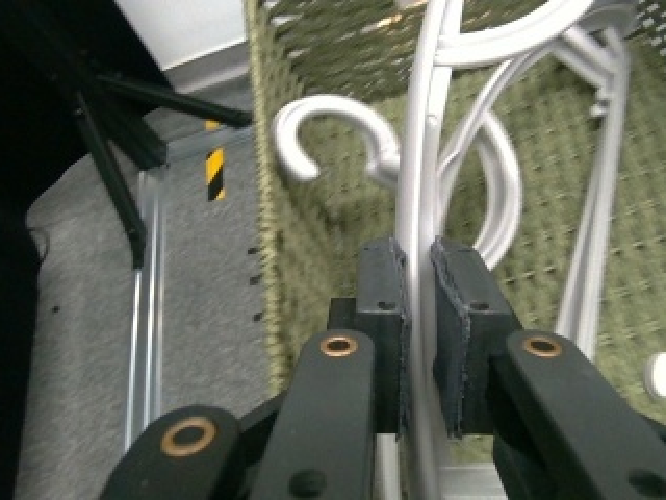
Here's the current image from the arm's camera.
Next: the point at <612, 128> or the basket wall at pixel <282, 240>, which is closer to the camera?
The basket wall at pixel <282, 240>
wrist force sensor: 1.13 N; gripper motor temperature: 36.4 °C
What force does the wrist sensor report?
1.13 N
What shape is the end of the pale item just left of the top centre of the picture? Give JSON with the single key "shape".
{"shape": "curved hook"}
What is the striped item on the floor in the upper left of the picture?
Black and yellow tape
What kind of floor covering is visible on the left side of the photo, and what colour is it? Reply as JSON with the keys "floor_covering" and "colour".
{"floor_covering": "carpet", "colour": "grey"}
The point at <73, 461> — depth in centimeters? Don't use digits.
Ninety-six centimetres
